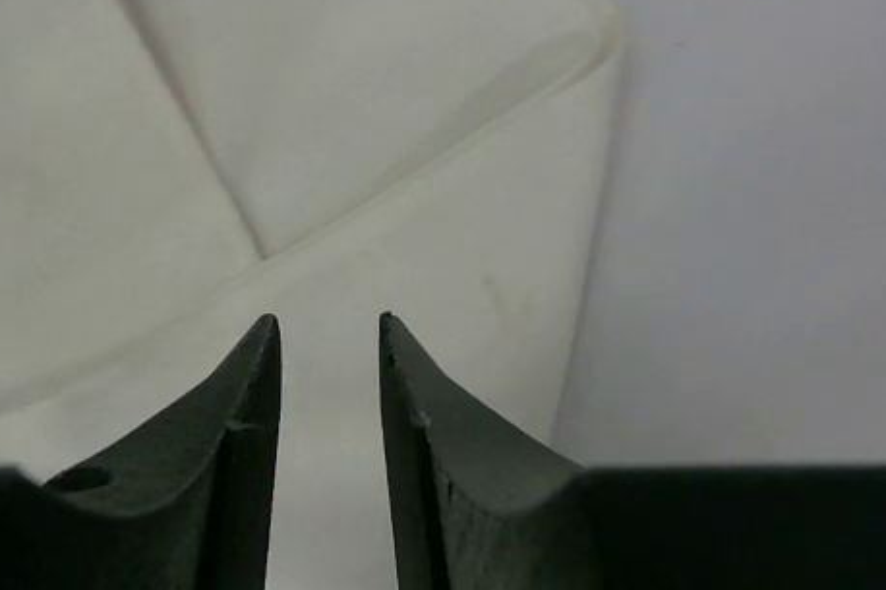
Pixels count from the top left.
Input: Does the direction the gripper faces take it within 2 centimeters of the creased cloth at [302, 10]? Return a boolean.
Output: false
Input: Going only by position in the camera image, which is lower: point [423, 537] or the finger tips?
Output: point [423, 537]
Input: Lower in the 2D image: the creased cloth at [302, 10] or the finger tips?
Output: the finger tips
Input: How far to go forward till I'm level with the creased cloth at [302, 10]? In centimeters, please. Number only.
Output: 15.7
